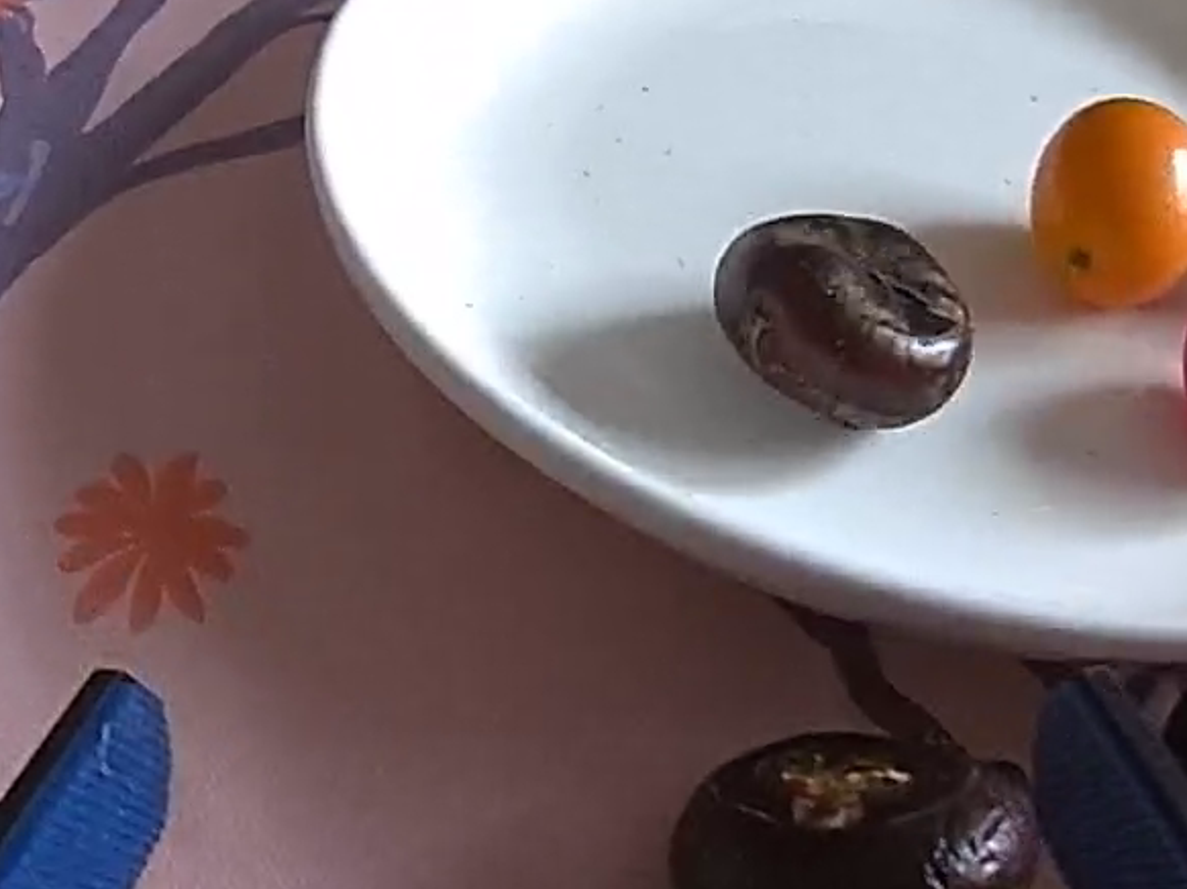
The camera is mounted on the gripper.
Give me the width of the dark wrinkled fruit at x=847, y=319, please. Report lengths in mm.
41
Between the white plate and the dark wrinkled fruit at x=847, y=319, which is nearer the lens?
dark wrinkled fruit
